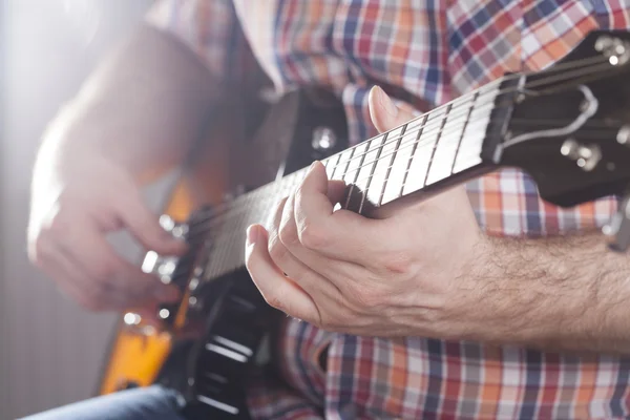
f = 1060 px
Input: Looking at this photo, is pixel x=309, y=237 or pixel x=278, y=46 farther from where the picture was taken?
Output: Pixel x=278, y=46
Input: Give me the direct distance from pixel x=278, y=46 to the guitar neck seen at x=374, y=170. Measure in m.
Output: 0.516 m
Input: i need the depth for the guitar neck
Measure in m.
Output: 1.182 m
Input: what depth is pixel x=348, y=229 at
Measure in m.
Output: 1.156 m
Input: For this image, determine the depth of pixel x=559, y=147. Measure in m.
Output: 1.043 m
Input: How far do you reckon pixel x=309, y=237 is from pixel x=559, y=147, in m?
Output: 0.290 m
